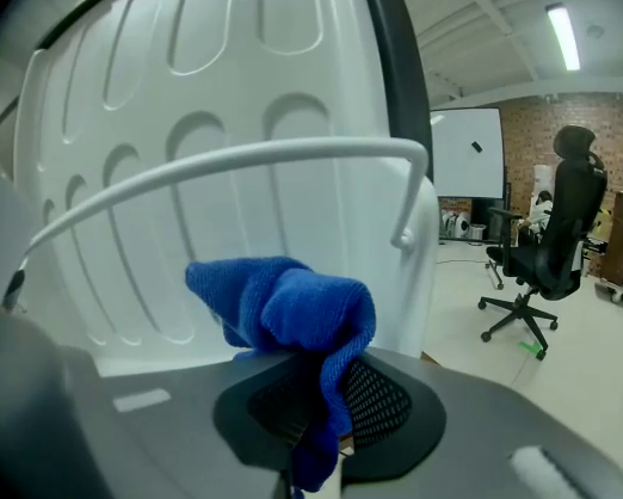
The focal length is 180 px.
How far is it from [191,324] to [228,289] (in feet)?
0.284

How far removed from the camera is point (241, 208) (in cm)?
11.4

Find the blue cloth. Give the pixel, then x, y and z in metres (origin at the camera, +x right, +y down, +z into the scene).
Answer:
(291, 306), at (-0.010, 0.027, 0.083)

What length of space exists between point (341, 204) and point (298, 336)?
8.7 centimetres

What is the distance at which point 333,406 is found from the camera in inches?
3.22

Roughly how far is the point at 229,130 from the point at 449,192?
77.02 inches

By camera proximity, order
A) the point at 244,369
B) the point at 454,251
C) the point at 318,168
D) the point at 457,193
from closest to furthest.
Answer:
the point at 244,369 → the point at 318,168 → the point at 457,193 → the point at 454,251

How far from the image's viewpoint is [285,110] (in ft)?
0.327

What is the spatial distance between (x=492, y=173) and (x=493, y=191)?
6.48 inches

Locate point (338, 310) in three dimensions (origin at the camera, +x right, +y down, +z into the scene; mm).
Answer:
(12, 28, 79)

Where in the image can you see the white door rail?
(226, 160)

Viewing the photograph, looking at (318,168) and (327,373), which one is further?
(318,168)

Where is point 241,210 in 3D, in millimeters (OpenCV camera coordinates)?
(-46, -25, 114)

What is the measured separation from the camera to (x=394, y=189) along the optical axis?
0.082 meters

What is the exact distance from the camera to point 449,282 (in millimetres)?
1525

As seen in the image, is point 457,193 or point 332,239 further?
point 457,193

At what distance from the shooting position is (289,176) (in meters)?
0.112

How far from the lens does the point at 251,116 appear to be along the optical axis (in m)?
0.098

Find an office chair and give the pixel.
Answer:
[544, 252]

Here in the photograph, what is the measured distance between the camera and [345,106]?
0.100 m
